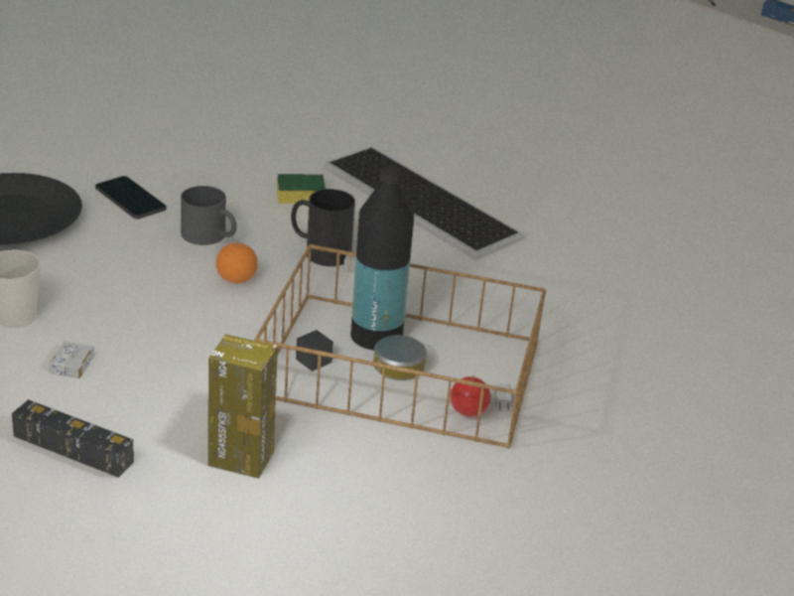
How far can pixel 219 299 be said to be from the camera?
7.793ft

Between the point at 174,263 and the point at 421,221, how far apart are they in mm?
478

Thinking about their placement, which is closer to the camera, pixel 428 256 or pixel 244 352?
pixel 244 352

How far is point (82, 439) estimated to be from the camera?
1969mm

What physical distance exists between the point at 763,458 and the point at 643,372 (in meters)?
0.258

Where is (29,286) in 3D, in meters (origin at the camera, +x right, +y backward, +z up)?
(-0.587, -2.221, 0.018)

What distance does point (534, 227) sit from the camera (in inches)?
104.92

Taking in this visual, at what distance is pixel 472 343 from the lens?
2323 millimetres

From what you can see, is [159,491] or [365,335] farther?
[365,335]

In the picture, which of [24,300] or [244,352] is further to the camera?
[24,300]

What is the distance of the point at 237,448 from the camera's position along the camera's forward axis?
1.975m

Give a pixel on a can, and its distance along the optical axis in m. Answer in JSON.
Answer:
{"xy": [400, 356], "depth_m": 2.216}

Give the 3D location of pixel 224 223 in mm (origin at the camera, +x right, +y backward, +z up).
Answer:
(-313, -2532, 134)

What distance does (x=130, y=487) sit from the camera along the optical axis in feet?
6.427

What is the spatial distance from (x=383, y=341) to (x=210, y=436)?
1.260 ft

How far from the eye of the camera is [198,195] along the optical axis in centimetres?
254.8

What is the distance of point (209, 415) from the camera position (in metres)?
1.958

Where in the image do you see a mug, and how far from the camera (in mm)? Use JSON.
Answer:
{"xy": [328, 224], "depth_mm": 2444}

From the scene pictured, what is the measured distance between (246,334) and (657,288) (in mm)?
755
